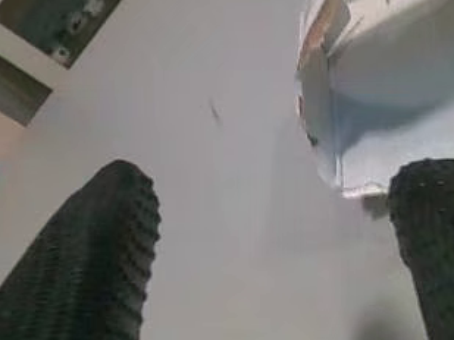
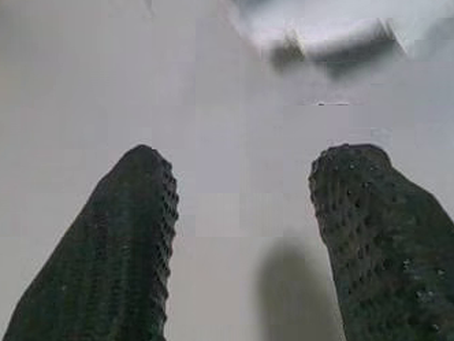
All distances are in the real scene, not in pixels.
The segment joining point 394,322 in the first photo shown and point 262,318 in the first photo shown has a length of 50 mm.
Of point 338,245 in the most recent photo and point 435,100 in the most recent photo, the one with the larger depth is point 435,100 in the most recent photo.
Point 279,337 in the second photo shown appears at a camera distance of 124 mm.
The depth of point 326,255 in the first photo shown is 181 mm.
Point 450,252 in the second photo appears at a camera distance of 68 mm.
